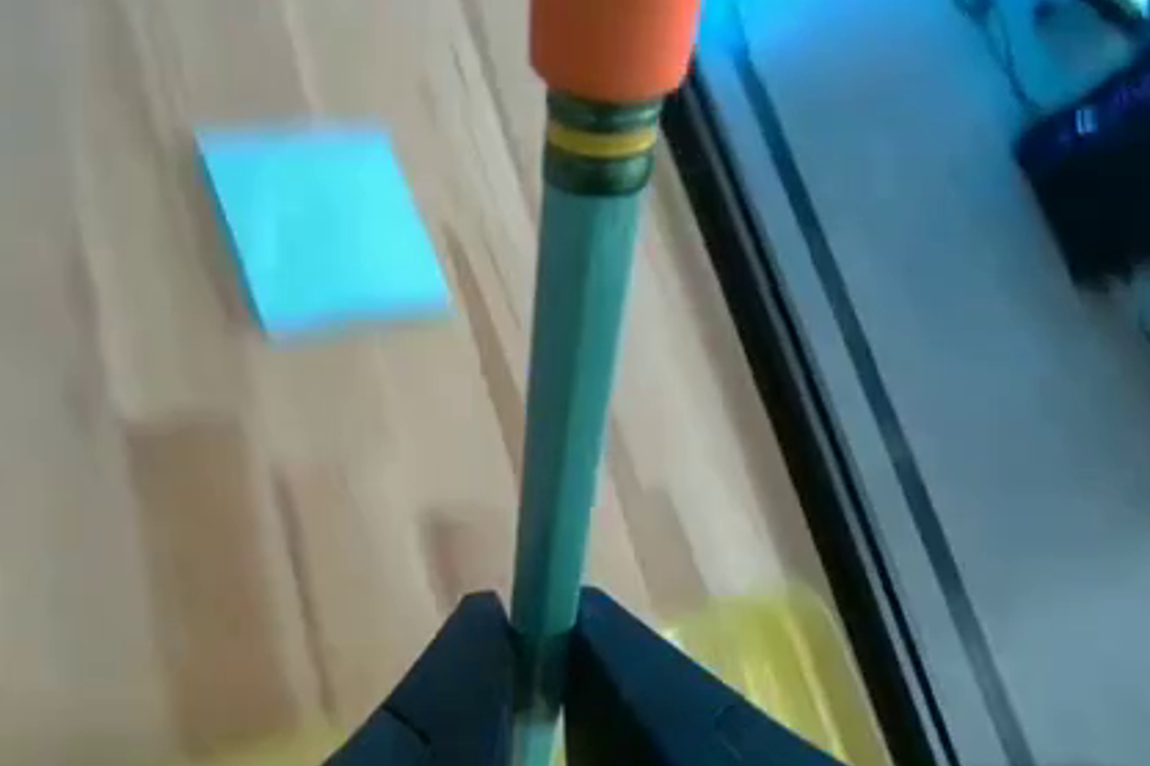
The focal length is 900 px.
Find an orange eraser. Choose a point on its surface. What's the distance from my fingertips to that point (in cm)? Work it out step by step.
Where the fingertips would meet: at (543, 627), depth ≈ 10.9 cm
Orange eraser: at (616, 23), depth ≈ 6.1 cm
Forward = object depth - fingertip depth = 6.1 - 10.9 = -4.8 cm
Right of the fingertips ≈ 0.0 cm
Down from the fingertips ≈ -5.0 cm
Straight-line distance = √(forward² + right² + down²) = √((-4.8)² + 0.0² + (-5.0)²) = 6.9 cm
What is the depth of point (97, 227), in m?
0.29
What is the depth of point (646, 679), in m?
0.08
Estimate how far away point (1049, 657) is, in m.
1.86
